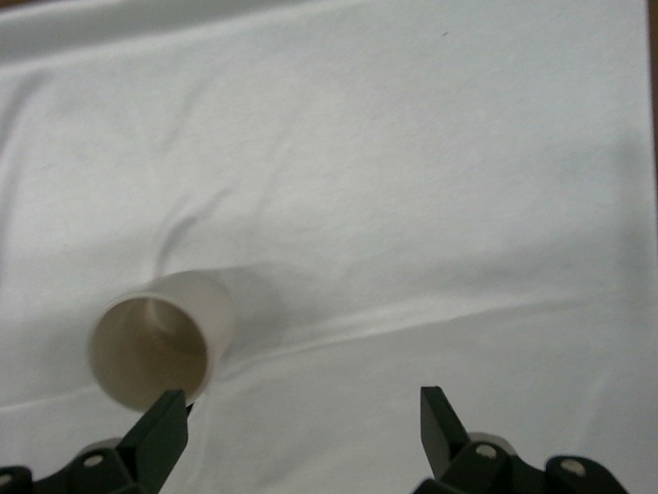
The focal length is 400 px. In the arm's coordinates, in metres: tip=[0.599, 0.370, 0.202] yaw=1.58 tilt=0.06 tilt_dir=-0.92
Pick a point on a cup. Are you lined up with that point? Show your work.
Cup: at (158, 340)
Going straight down, the gripper lands at: (327, 279)
Gap right in the image ≈ -0.153 m
Gap up in the image ≈ -0.051 m
Image right, in the arm's axes = (cos(yaw), sin(yaw)) = (cos(1.58), sin(1.58)) = (-0.009, 1.000)
Image up, in the arm's axes = (-sin(yaw), cos(yaw)) = (-1.000, -0.009)
Move = gap right × image right + gap up × image up = -0.153 × (-0.009, 1.000) + (-0.051) × (-1.000, -0.009) = (0.052, -0.153) m
New position = tip + move = (0.599, 0.370) + (0.052, -0.153) = (0.651, 0.217) m
Distance to move = √(0.052² + (-0.153)²) = 0.162 m
Lined up (within 0.02 m)? 0.162 ≥ 0.02, so no
